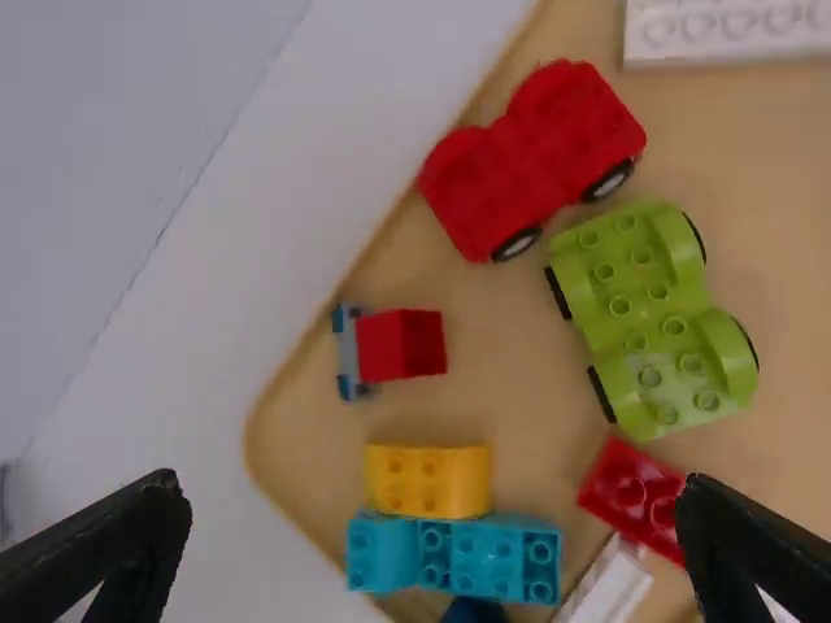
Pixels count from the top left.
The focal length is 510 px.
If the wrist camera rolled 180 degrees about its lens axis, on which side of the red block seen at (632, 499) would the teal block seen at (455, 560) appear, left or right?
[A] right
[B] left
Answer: [A]
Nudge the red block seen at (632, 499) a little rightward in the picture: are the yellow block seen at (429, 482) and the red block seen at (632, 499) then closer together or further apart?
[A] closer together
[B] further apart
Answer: [B]
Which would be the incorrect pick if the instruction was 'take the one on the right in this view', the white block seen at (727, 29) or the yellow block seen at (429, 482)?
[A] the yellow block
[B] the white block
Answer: [A]
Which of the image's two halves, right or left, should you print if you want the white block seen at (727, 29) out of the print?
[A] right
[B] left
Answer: [B]
